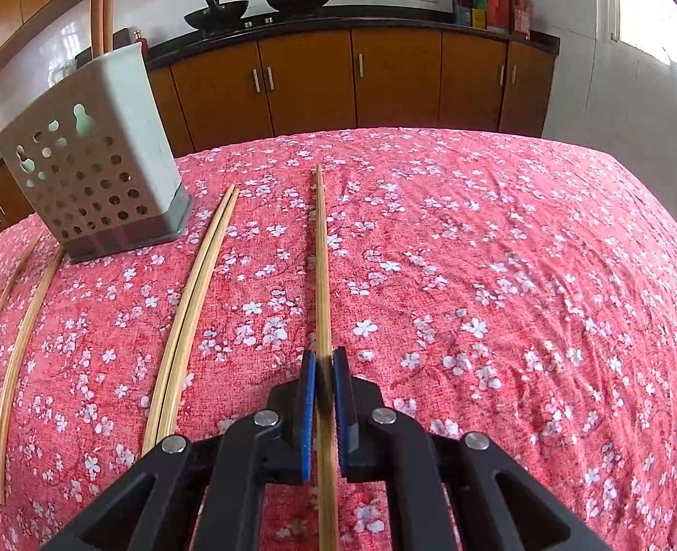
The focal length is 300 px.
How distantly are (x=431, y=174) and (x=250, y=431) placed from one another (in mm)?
235

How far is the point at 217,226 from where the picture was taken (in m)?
0.195

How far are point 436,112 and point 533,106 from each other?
2.122ft

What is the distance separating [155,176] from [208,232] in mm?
55

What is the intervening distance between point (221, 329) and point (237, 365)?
2.4cm

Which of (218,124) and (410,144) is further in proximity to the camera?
(218,124)

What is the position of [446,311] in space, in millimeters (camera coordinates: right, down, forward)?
(55, 18, 145)

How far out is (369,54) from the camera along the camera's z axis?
1.011 metres

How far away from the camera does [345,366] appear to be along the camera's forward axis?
105mm

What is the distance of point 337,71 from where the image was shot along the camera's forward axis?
1.056 metres

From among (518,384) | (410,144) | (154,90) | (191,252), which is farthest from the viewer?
(154,90)

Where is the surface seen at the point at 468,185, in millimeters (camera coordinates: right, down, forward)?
(109, -76, 227)

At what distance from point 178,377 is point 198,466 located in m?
0.073

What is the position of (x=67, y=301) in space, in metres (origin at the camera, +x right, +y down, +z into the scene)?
(-0.208, 0.018, 0.159)

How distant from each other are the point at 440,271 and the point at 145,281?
0.186m

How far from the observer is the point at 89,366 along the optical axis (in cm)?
12.6

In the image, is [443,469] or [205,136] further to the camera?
[205,136]

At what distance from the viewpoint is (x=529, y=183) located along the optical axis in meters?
0.234

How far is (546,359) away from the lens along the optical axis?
12.1 centimetres

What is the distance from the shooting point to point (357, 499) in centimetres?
9.0

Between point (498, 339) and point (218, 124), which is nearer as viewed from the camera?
point (498, 339)

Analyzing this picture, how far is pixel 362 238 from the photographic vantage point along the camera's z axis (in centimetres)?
18.5

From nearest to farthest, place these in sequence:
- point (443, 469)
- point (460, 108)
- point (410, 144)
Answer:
1. point (443, 469)
2. point (410, 144)
3. point (460, 108)
